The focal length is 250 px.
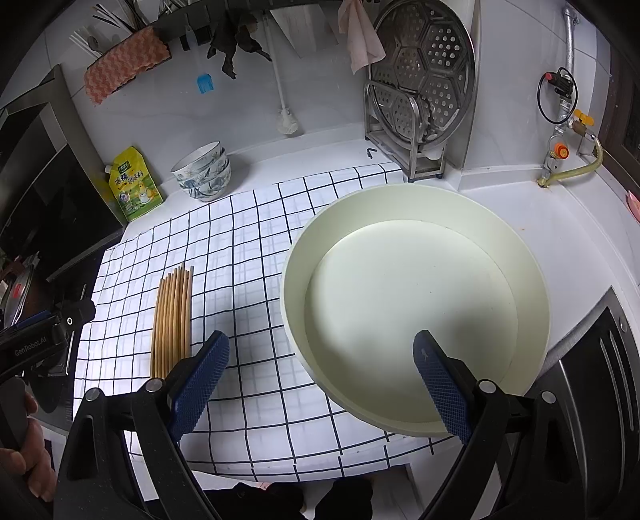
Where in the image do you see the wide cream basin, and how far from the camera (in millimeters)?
(520,276), 228 millimeters

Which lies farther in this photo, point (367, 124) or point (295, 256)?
point (367, 124)

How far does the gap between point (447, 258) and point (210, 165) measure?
425 millimetres

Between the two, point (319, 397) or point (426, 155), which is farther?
point (426, 155)

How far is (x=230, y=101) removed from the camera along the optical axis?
16.15 inches

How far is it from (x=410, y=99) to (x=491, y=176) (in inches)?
9.06

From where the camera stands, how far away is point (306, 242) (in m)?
0.271

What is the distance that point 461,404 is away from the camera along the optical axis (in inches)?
2.48

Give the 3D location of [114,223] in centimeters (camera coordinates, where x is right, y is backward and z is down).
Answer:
(-53.3, -45.8, -12.6)

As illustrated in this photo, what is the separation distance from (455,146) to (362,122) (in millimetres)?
257

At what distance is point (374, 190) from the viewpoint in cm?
29.6

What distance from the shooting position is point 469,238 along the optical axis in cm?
29.8

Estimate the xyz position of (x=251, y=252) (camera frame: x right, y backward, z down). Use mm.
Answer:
(-107, -366, -32)

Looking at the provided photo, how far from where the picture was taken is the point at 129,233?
0.469m

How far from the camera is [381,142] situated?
19.01 inches

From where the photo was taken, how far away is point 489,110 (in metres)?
0.275

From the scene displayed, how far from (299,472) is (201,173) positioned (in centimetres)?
48.3

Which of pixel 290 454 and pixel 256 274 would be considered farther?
pixel 256 274
